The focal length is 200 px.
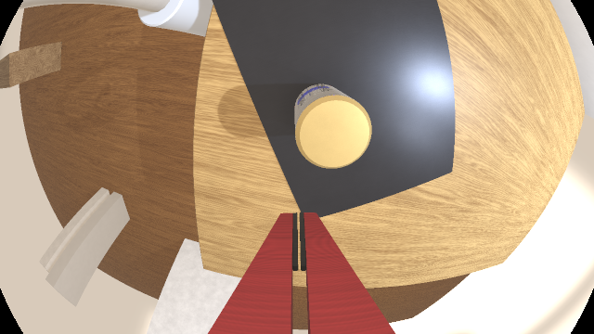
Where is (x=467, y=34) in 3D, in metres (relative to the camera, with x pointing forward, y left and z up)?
(0.200, -0.296, 0.230)

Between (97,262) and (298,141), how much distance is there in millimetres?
2244

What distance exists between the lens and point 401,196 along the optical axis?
1.178 ft

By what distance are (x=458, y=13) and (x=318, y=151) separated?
352 millimetres

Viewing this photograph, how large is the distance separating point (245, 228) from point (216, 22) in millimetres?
374

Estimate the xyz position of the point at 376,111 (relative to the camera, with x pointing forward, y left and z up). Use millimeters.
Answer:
(276, -119, 83)

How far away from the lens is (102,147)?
1.218m

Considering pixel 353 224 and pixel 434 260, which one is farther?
pixel 434 260

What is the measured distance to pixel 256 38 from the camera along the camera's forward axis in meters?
0.224

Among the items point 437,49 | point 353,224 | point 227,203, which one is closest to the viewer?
point 437,49

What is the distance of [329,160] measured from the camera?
0.192 m

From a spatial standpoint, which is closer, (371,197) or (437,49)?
(437,49)

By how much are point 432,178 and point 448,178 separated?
0.054 m

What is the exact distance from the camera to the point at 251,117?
0.280 meters

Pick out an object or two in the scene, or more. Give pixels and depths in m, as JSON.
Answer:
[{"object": "can", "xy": [330, 127], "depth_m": 0.175}]

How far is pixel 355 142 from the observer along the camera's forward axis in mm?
182

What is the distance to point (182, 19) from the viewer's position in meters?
0.208

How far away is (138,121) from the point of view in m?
1.141
